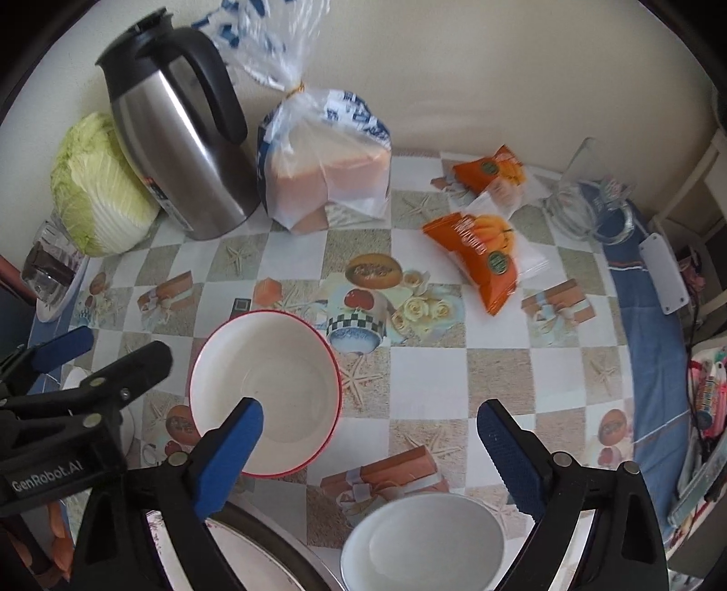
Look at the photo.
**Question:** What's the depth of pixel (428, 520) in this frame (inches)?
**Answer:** 6.8

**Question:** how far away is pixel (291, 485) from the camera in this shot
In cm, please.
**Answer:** 20.1

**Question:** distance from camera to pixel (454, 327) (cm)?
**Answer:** 24.2

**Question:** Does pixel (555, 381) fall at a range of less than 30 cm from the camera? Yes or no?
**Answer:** Yes

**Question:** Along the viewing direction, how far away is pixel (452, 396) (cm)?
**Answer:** 22.2

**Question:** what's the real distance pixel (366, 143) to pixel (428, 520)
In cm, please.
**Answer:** 30.4

